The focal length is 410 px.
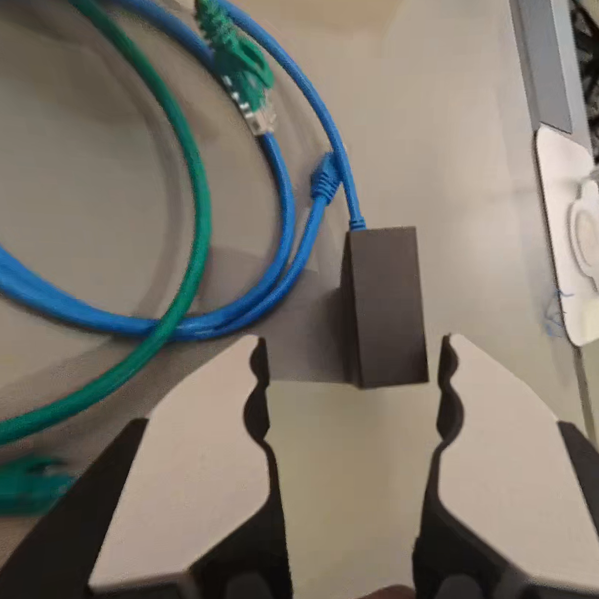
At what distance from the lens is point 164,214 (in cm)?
17.6

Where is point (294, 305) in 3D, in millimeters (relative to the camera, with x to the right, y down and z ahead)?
(-1, 6, 200)

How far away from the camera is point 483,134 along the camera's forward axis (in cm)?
34.5

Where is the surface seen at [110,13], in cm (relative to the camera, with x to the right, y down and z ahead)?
(-6.7, -10.2, 18.5)

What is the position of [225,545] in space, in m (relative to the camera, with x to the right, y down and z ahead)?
(-0.012, 0.040, 0.061)

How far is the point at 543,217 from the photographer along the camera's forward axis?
1.285 ft

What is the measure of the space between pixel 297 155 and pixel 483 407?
171mm

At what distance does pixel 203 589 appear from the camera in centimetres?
5.9

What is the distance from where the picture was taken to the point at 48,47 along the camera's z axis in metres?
0.17

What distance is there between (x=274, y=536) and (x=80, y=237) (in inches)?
5.04

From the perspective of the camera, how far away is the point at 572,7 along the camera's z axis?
2779 millimetres

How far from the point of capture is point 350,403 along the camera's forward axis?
0.21m

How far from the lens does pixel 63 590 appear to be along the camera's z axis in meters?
0.06

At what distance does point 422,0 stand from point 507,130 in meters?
0.12

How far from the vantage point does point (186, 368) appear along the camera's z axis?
0.542 feet

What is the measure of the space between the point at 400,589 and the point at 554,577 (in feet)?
0.61

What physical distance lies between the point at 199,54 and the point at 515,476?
8.05 inches
